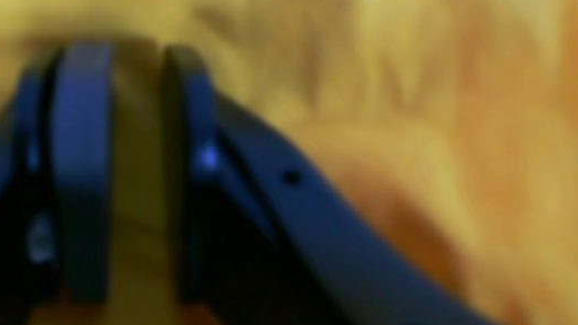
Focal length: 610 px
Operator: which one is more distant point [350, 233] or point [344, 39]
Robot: point [344, 39]
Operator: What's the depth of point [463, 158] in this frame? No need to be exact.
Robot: 0.12 m
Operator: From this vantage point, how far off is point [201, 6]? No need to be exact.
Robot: 0.11 m
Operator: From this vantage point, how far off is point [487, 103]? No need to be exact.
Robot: 0.12 m
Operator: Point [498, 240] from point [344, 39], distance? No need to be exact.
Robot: 0.04 m
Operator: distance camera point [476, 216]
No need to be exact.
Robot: 0.12 m
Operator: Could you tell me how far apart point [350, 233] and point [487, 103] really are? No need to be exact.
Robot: 0.06 m
